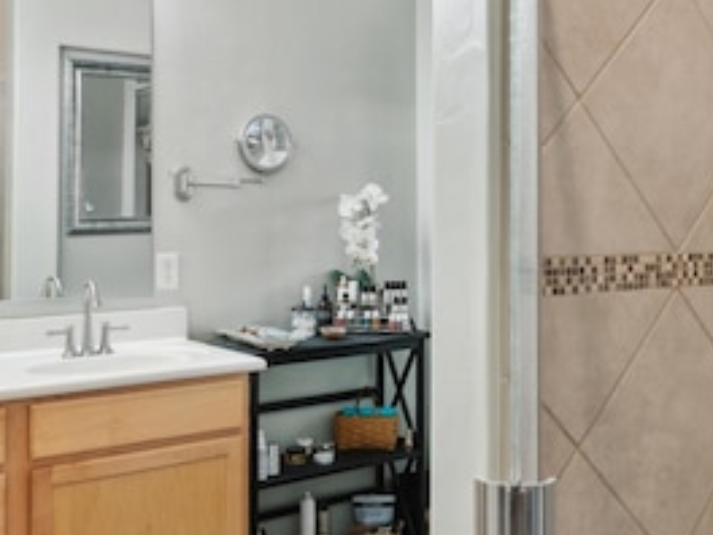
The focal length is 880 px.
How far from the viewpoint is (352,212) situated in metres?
3.11

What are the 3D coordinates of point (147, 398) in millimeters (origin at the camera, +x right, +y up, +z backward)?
(-529, -331, -2289)

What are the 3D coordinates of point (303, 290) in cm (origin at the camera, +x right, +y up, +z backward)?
(-18, -8, -314)

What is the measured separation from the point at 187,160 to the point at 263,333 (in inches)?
24.2

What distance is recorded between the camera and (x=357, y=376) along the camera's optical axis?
10.7 ft

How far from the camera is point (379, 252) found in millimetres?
3321

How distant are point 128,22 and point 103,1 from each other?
9cm

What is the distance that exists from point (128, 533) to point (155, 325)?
72 cm

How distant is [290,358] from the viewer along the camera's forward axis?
2740mm

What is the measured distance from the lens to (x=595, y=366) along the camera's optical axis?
1169 mm

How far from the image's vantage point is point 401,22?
3354mm

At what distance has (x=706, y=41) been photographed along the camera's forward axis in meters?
1.31

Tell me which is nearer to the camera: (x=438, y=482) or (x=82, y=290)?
(x=438, y=482)

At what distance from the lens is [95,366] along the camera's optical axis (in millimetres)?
2498

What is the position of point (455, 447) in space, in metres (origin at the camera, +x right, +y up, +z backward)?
(0.11, -0.20, -0.99)

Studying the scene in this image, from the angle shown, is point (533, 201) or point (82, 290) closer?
point (533, 201)

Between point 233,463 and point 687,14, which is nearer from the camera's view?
point 687,14

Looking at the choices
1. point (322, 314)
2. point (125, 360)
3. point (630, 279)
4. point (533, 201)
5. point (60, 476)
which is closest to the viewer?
point (533, 201)

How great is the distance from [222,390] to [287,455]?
0.70 m

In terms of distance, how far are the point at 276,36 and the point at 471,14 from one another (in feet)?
7.29

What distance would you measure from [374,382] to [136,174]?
3.76ft

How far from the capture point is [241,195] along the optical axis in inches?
118

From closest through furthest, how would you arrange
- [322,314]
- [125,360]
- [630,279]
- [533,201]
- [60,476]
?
[533,201]
[630,279]
[60,476]
[125,360]
[322,314]
